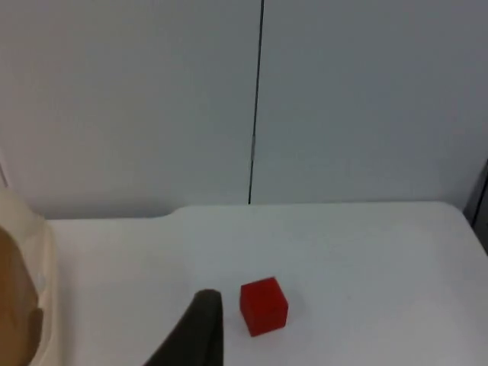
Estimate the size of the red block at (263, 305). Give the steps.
Actual size ≈ 6.6 cm
Edge pixels: (256, 281), (271, 330)
Size in the image = √((271 - 256)² + (330 - 281)²) = 51 px
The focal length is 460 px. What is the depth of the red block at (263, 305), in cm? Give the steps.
Depth = focal length · actual size / size in the image = 460 · 6.6 / 51 = 59.5 cm
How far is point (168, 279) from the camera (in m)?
0.69
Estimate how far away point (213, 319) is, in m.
0.10
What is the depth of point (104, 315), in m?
0.64
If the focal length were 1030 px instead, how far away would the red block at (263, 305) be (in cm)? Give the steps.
Depth = focal length · actual size / size in the image = 1030 · 6.6 / 51 = 133.3 cm
